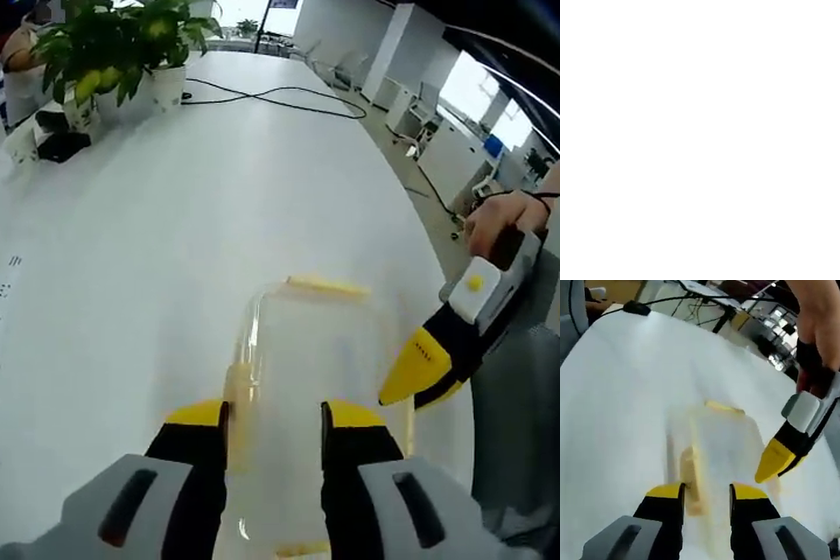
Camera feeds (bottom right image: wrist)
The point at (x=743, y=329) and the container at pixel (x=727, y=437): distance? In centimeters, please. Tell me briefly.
The distance is about 498.5 centimeters.

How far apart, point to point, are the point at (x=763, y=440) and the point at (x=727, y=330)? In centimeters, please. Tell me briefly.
About 403.2 centimeters.

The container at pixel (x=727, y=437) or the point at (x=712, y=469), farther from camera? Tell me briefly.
The container at pixel (x=727, y=437) is deeper.

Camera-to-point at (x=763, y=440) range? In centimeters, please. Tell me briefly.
31.5 centimeters or so.

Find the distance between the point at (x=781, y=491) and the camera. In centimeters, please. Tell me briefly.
25.5 centimeters or so.

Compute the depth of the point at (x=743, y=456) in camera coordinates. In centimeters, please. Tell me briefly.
Approximately 25.6 centimeters.

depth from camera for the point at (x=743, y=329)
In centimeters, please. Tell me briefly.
406.7 centimeters.

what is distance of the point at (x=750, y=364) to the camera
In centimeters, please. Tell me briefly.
The point at (x=750, y=364) sits about 55.9 centimeters away.

